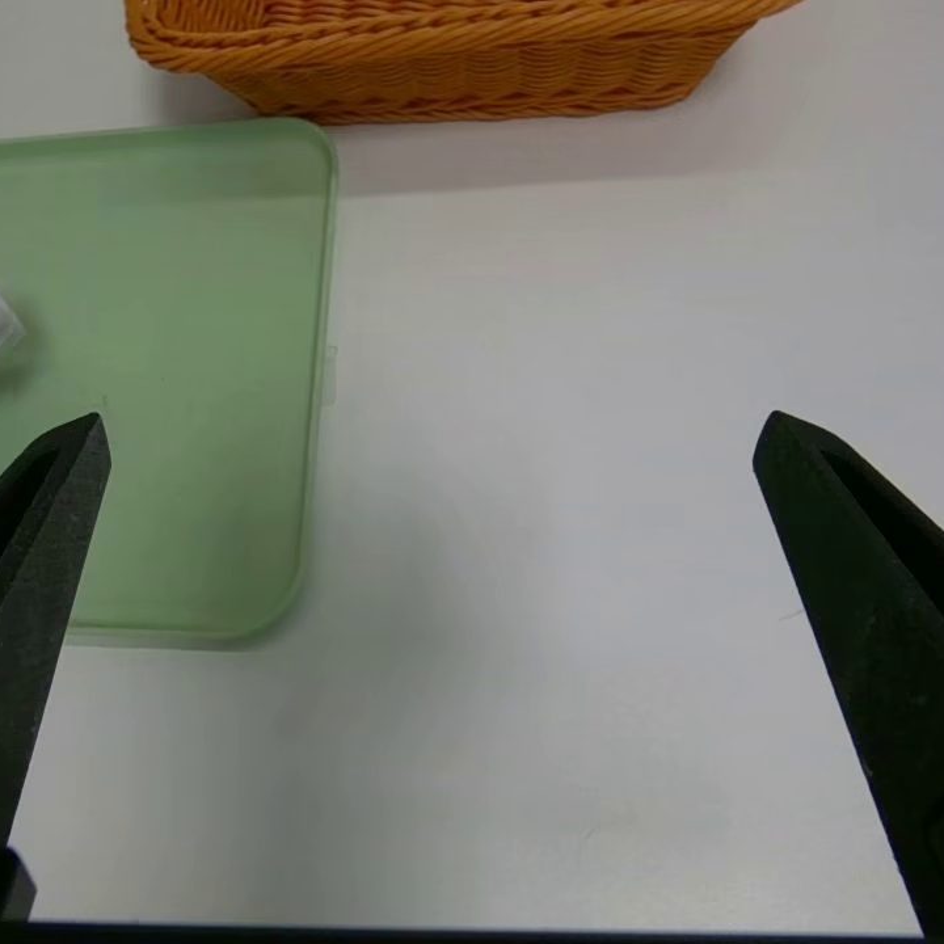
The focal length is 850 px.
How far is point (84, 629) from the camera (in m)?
0.369
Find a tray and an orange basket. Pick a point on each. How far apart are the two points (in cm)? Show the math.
Tray: pixel (147, 234), depth ≈ 44.0 cm
Orange basket: pixel (328, 60), depth ≈ 35.8 cm
Difference across the image ≈ 10.8 cm
Depth difference = 44.0 − 35.8 = 8.2 cm
Distance = √(difference across the image² + depth difference²) = √(10.8² + 8.2²) = 13.6 cm
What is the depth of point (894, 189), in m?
0.379
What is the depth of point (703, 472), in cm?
35.0
